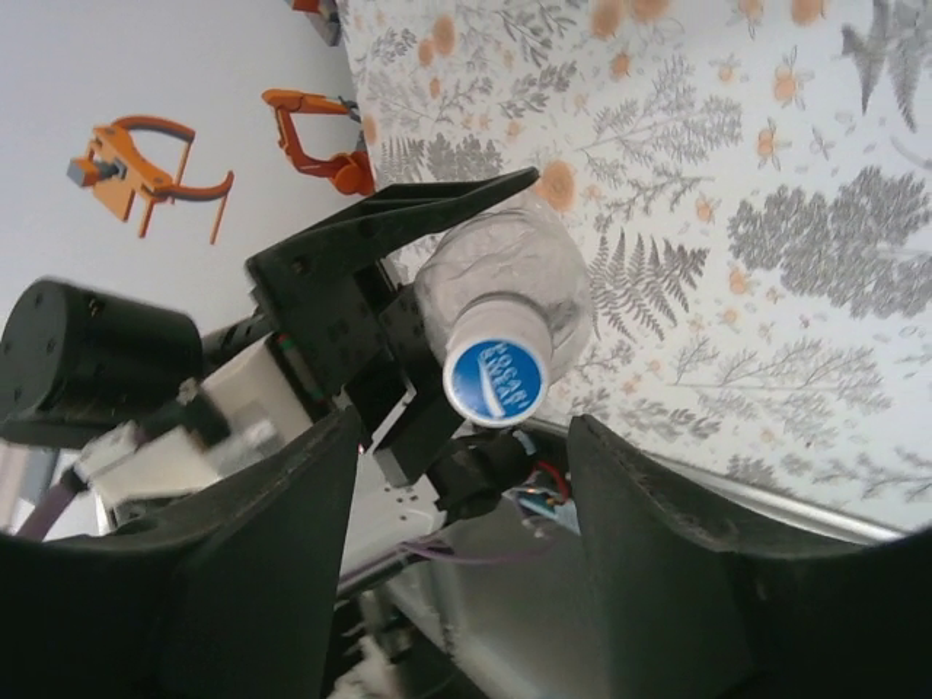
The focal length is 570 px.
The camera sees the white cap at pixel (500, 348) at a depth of 15 centimetres.
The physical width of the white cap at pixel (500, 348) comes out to 3 centimetres.
